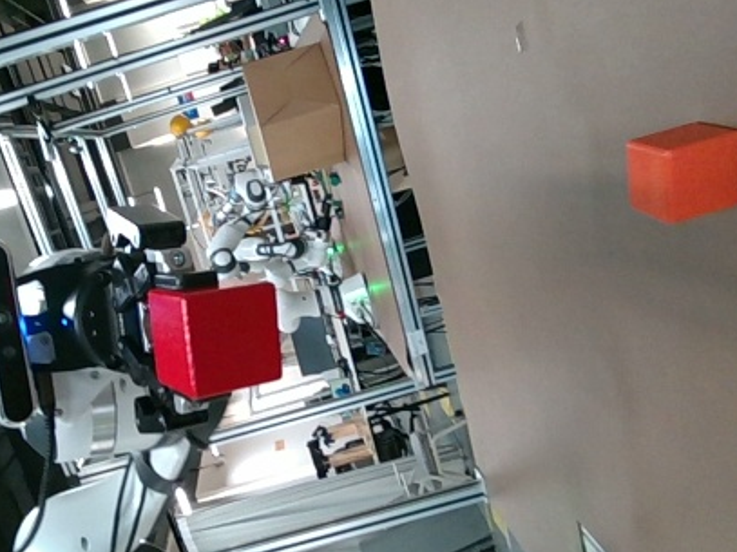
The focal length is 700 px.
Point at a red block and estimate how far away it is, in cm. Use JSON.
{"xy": [687, 167], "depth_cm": 43.2}
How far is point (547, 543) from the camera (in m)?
1.15
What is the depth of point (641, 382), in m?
0.65
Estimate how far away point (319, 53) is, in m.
2.15
